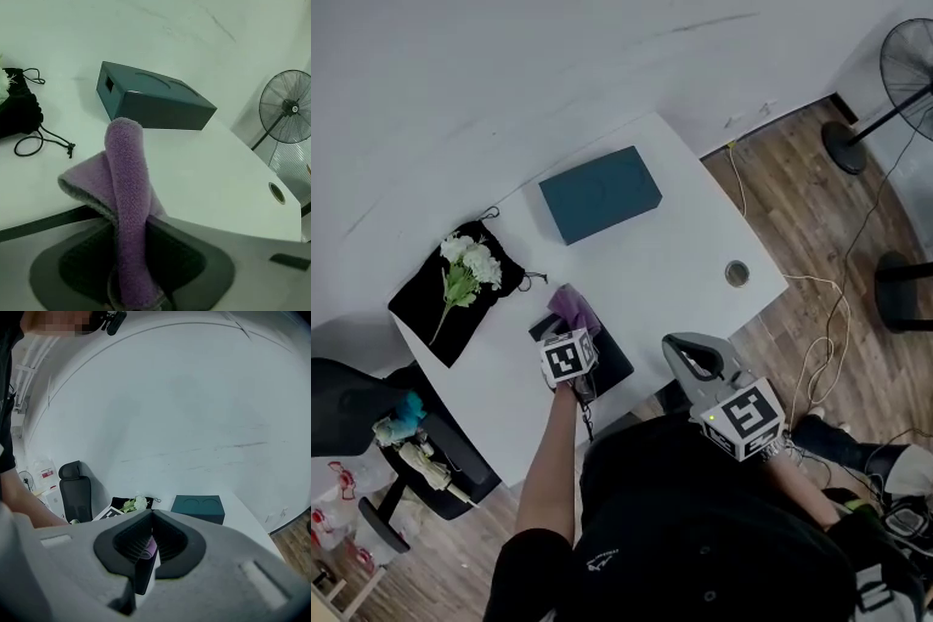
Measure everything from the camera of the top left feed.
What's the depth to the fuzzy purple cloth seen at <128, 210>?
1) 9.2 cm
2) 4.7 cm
1)
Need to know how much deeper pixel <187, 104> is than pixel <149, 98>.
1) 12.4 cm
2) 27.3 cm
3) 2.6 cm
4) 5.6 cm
4)
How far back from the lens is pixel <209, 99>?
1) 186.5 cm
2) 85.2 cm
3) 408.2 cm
2)
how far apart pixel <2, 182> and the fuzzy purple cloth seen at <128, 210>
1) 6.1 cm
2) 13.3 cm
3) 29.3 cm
2)
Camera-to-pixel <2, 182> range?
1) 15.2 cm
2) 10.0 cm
2)
